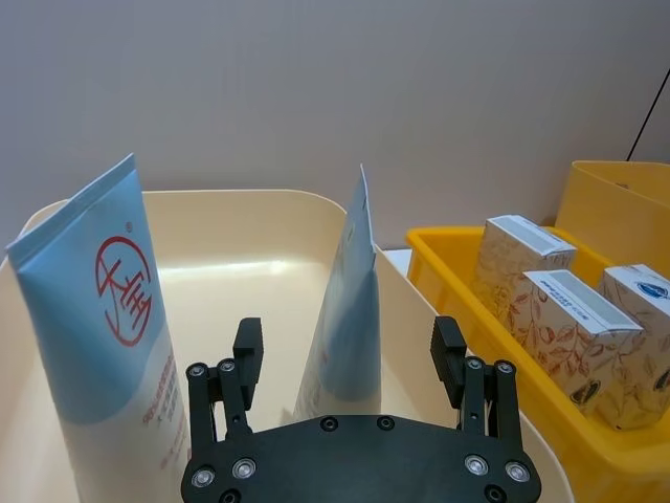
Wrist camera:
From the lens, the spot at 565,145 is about 0.501 m away.
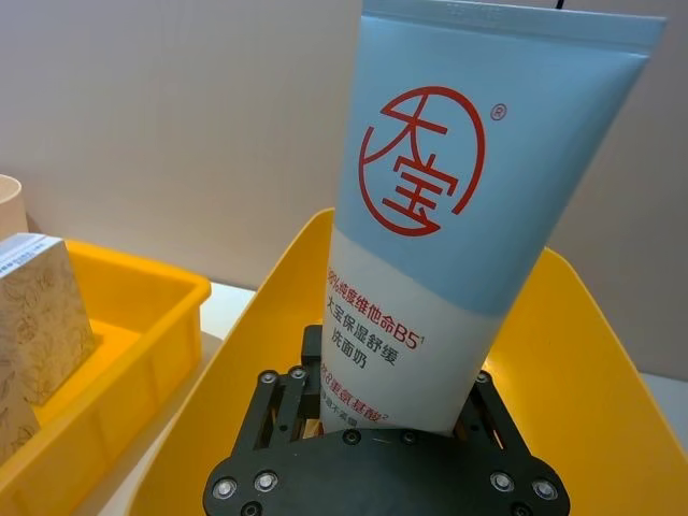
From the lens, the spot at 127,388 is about 0.252 m away.
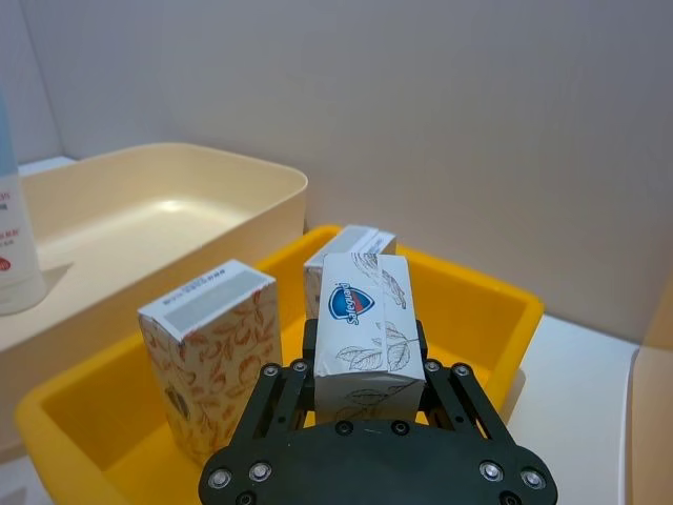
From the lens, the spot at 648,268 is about 0.313 m away.
